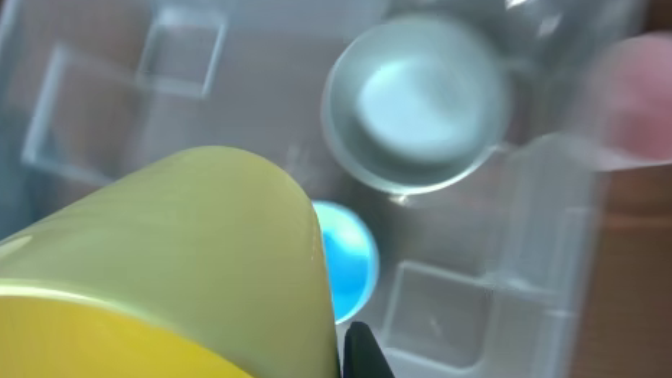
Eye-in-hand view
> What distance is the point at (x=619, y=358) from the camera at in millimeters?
327 mm.
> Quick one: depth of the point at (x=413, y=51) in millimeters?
351 mm.
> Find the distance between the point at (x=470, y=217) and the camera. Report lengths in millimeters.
361 mm.
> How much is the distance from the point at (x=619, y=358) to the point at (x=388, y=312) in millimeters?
164 mm.
